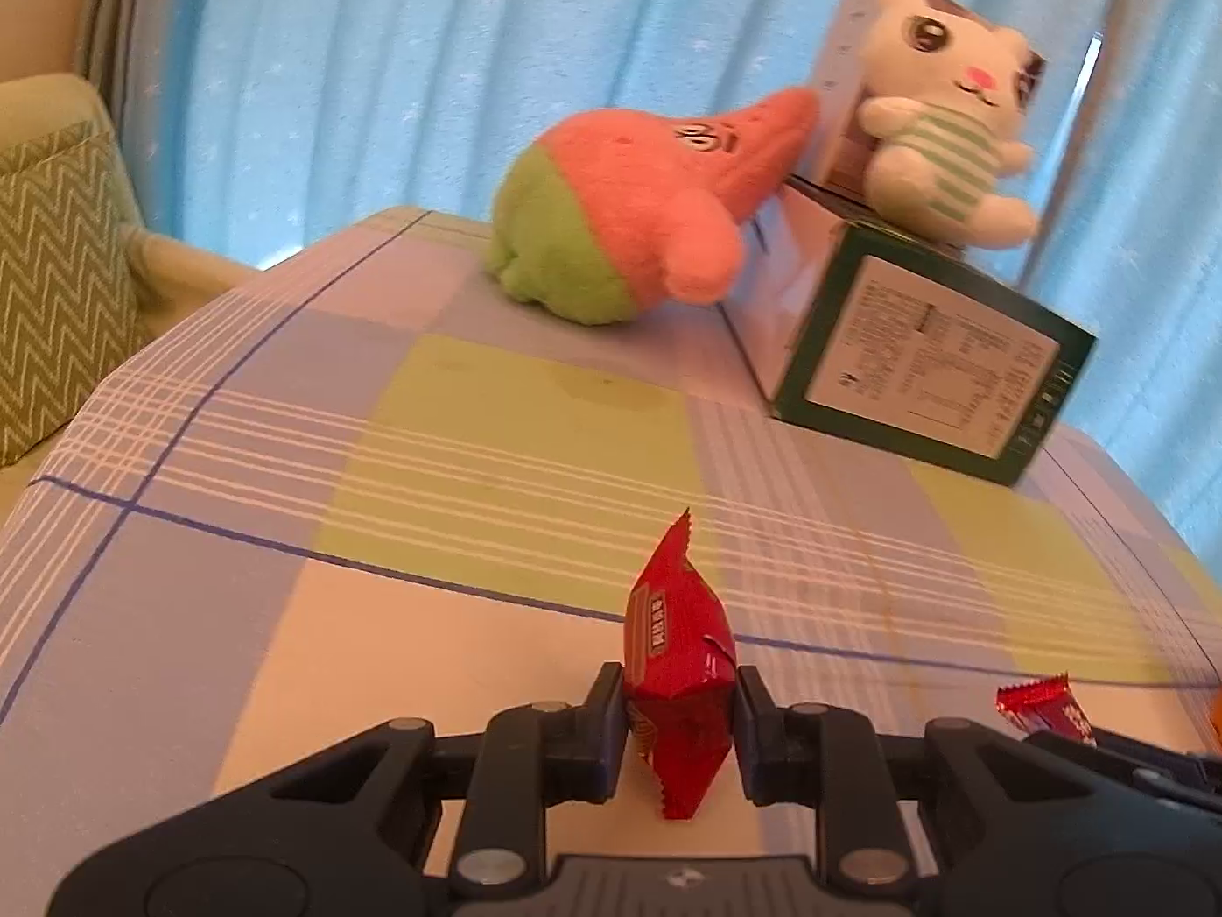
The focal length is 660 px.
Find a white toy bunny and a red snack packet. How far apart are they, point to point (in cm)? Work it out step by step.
White toy bunny: pixel (951, 83), depth ≈ 29.9 cm
Red snack packet: pixel (678, 645), depth ≈ 13.1 cm
Gap in the image plane ≈ 32.2 cm
Depth gap = 29.9 - 13.1 = 16.8 cm
Straight-line distance = sqrt(gap in the image plane^2 + depth gap^2) = sqrt(32.2^2 + 16.8^2) = 36.3 cm
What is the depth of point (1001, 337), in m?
0.36
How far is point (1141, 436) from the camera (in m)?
0.70
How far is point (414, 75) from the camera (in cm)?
62.2
